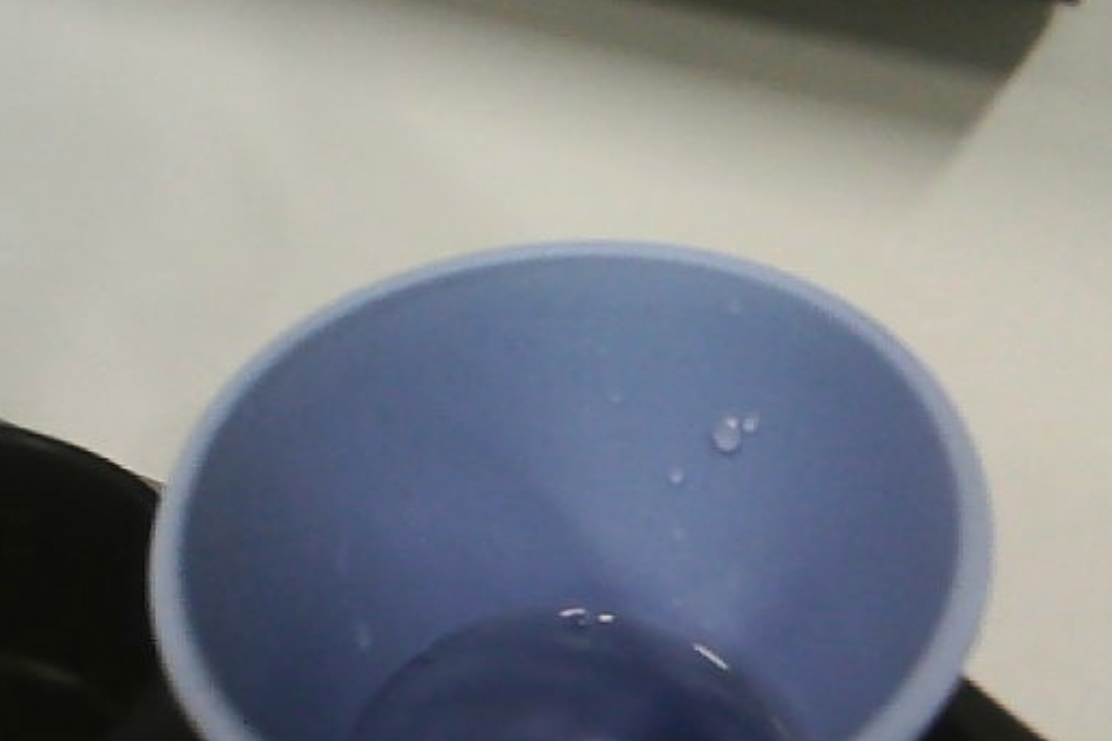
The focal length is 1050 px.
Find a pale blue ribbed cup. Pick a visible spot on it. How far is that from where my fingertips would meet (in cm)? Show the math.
Where the fingertips would meet: pixel (586, 737), depth ~ 11.7 cm
Pale blue ribbed cup: pixel (473, 441), depth ~ 15.0 cm
Ahead = object depth - fingertip depth = 15.0 - 11.7 = 3.3 cm
Right of the fingertips ~ -1.6 cm
Down from the fingertips ~ -3.3 cm
Straight-line distance = sqrt(ahead**2 + right**2 + down**2) = sqrt(3.3**2 + (-1.6)**2 + (-3.3)**2) = 4.9 cm
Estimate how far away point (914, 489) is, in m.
0.121
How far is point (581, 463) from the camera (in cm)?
15.7
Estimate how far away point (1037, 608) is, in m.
0.428
